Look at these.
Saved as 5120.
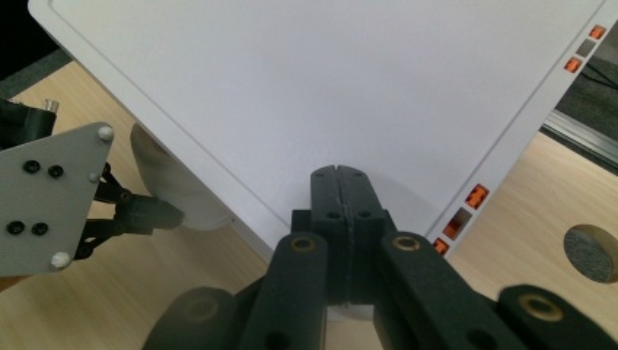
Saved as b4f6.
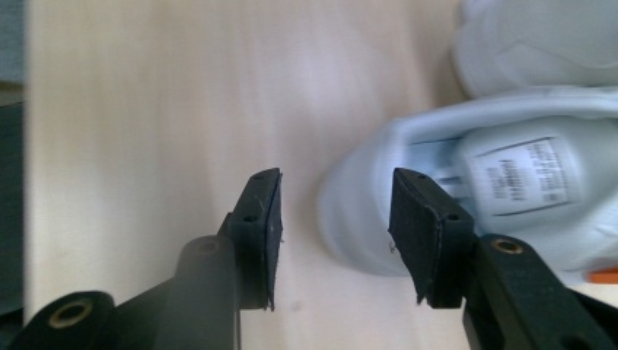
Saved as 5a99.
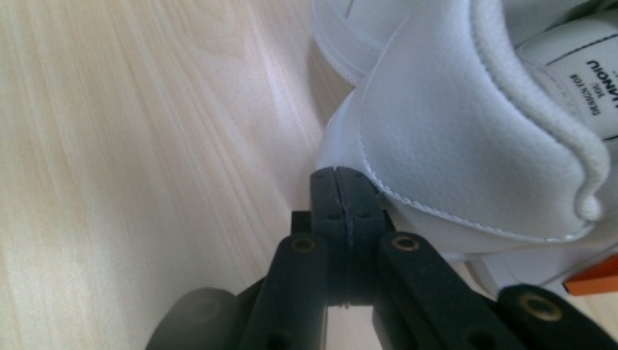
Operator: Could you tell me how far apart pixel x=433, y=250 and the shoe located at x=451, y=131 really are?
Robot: Roughly 2.7 centimeters in a straight line.
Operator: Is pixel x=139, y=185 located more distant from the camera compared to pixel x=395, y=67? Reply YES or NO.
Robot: YES
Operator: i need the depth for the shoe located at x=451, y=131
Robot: Its depth is about 7.1 centimeters.
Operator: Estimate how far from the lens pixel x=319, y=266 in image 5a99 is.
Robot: Maybe 6.5 centimeters.
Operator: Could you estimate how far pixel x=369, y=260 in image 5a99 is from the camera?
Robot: Around 8.0 centimeters.
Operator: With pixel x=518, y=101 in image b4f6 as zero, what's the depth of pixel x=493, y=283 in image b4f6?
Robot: Close to -10.4 centimeters.
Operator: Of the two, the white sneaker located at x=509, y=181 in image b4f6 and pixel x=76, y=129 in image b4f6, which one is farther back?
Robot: Pixel x=76, y=129 in image b4f6 is the farther one.
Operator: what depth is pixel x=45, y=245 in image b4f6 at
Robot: Its depth is about 18.7 centimeters.
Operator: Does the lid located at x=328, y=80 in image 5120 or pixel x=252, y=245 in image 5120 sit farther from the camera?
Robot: Pixel x=252, y=245 in image 5120 is more distant.
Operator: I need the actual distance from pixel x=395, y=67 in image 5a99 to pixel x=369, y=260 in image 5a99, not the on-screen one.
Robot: Roughly 4.9 centimeters.
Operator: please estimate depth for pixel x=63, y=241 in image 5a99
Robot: Roughly 15.7 centimeters.
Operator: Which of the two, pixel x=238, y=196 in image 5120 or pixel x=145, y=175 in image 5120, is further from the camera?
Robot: Pixel x=145, y=175 in image 5120.
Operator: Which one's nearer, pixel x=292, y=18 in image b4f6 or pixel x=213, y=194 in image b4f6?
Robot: The closer one is pixel x=213, y=194 in image b4f6.
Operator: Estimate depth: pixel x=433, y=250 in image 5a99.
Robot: About 6.9 centimeters from the camera.
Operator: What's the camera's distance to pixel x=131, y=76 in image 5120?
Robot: About 14.7 centimeters.
